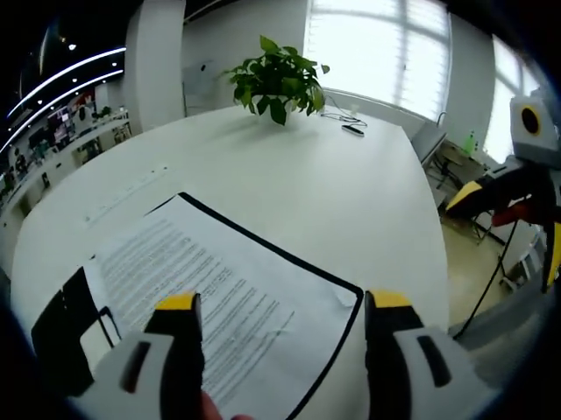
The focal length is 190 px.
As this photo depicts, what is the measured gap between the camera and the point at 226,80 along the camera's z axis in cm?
218.6

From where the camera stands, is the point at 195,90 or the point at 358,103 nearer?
the point at 358,103

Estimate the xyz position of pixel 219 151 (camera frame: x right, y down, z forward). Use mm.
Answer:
(-165, -153, 447)

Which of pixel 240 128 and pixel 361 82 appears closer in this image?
pixel 240 128

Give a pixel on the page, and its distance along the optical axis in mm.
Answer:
[220, 280], 169 mm

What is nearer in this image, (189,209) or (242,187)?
(189,209)

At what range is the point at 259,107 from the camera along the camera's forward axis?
57.1 centimetres

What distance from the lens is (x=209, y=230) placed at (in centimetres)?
22.3

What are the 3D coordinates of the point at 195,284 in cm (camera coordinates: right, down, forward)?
(-8.9, 7.6, 16.1)

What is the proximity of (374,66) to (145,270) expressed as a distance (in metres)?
2.411

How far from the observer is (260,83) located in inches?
21.08

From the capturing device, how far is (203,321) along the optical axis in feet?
0.434

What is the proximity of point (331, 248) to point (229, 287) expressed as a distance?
0.435 feet

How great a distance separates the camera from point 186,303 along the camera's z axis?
82mm

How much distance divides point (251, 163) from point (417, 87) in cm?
220.4

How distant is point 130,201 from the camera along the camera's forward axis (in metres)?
0.268

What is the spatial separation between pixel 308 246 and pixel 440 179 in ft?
6.753

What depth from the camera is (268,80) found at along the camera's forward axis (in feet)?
1.731
